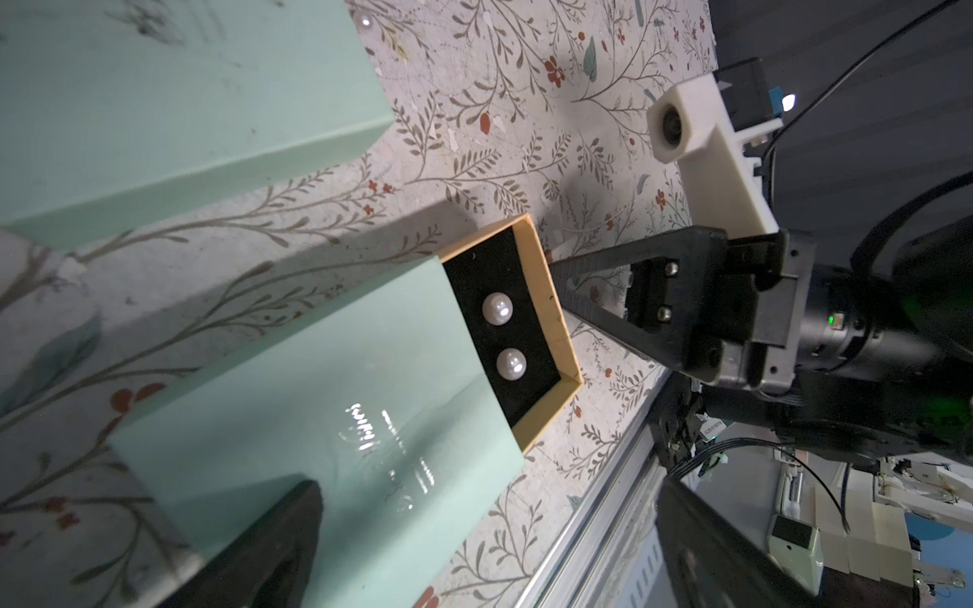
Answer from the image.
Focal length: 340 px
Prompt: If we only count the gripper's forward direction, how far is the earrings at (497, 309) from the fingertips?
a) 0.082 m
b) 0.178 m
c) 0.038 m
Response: a

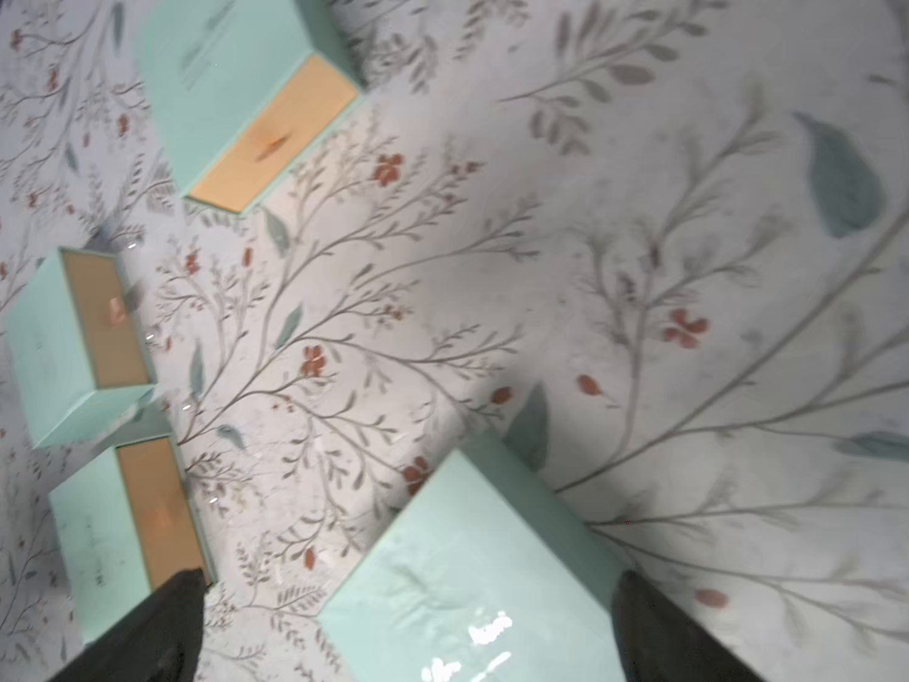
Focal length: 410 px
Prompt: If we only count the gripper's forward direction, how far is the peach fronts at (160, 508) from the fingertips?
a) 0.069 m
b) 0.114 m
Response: b

